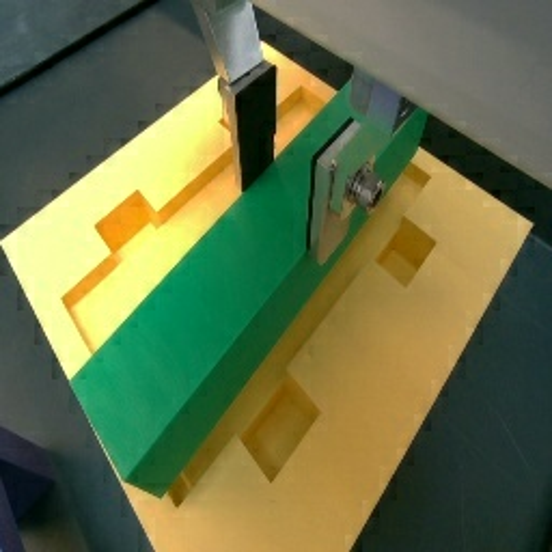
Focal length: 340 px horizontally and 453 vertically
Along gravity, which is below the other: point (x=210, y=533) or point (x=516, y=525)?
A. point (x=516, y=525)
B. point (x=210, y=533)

A

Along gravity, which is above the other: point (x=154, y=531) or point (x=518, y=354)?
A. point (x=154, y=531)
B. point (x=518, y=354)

A

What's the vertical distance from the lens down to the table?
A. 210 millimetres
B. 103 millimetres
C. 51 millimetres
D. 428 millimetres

A

